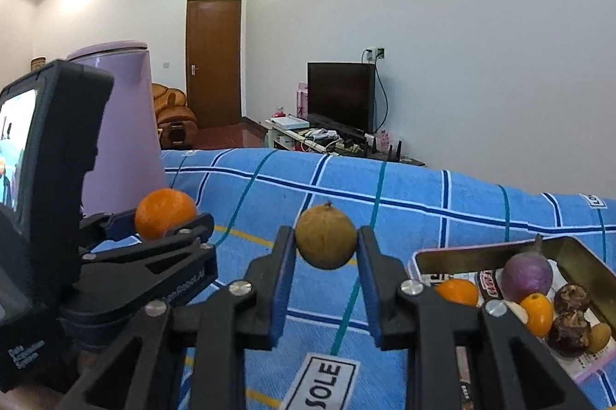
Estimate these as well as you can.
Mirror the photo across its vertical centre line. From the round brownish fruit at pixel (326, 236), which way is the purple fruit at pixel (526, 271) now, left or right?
left
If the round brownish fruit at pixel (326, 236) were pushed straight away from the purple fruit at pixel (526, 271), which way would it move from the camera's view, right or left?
left
